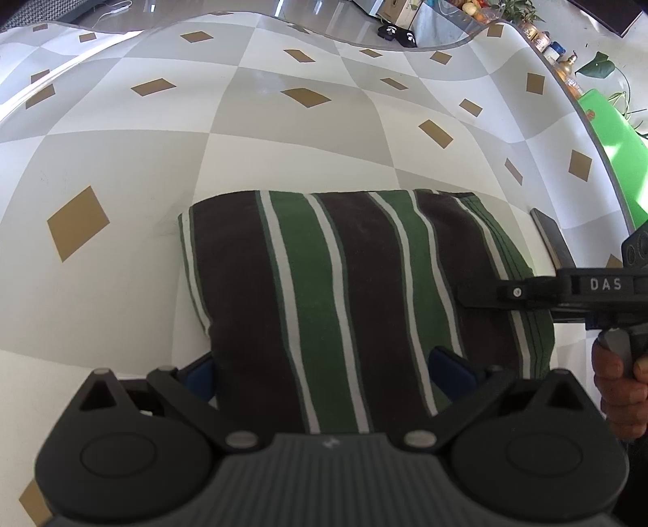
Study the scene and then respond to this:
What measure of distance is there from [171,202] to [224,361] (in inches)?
4.90

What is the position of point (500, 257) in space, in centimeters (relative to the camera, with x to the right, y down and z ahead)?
(11.9, -1.6, 18.9)

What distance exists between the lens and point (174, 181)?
0.615 feet

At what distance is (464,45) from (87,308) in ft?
2.74

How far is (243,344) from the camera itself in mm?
123

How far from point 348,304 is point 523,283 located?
107 millimetres

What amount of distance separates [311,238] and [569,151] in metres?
0.52

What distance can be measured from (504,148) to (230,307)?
0.52 meters

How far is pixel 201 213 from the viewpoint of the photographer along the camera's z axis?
16.3 cm

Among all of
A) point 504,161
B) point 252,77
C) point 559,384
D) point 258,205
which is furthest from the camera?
point 504,161

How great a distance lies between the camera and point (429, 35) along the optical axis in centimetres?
128.4

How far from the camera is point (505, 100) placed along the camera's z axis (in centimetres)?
46.2

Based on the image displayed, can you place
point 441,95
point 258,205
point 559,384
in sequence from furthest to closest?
point 441,95 → point 258,205 → point 559,384

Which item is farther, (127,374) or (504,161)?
(504,161)

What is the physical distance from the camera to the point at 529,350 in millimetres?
167

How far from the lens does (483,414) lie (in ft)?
0.22

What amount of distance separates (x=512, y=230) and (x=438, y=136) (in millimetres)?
150

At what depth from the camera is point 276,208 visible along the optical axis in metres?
0.16

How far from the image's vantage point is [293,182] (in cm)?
22.2

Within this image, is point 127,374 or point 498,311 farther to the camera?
point 498,311

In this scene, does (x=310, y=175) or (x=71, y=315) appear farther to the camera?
(x=310, y=175)

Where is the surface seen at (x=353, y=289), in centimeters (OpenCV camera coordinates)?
(1.1, 0.5, 15.1)

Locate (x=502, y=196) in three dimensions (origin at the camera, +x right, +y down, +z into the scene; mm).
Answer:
(221, -107, 332)
